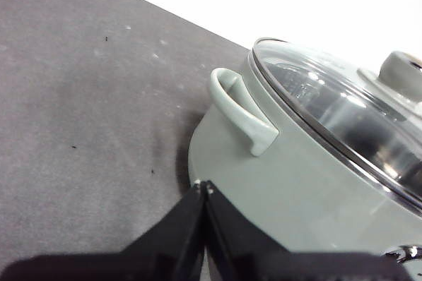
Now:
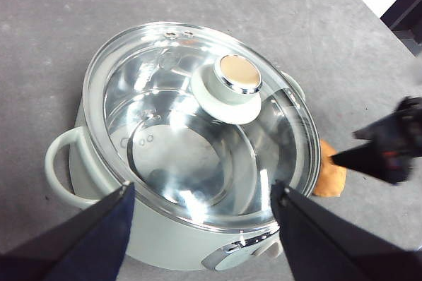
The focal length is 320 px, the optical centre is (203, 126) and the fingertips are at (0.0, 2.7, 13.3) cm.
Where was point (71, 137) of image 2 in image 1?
[229, 78]
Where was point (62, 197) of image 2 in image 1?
[232, 114]
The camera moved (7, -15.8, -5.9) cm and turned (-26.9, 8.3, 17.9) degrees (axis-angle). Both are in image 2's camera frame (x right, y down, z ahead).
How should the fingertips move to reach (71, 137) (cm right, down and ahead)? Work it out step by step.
Same point in image 1: (229, 78)
Lens distortion: small
Corrected for the turn = (229, 78) rotated by (26.9, -8.3, -17.9) degrees = (136, -99)
Disparity in y = -99 - 137 = -236 px
Pixels from centre = -99 - 126 = -225 px
Depth = (focal length · move down - pixels from centre · move ahead) / disparity = (320 · (-15.8) - (-225) · (-5.9)) / (-236) = (-5056 - 1327.5) / (-236) = -6383.5 / (-236) = 27.0 cm
Right of the camera = (x - centre x) · depth / focal length = (71 - 203) · 27.0 / 320 = -11.1 cm
Down from the camera = (y - centre y) · depth / focal length = (137 - 126) · 27.0 / 320 = 0.9 cm
Offset = (right, down, depth) - fingertips = (-11.1, 0.9, 27.0) - (0.0, 2.7, 13.3) = (-11.1, -1.8, 13.7) cm
If I closed now, would that point be between the fingertips? no
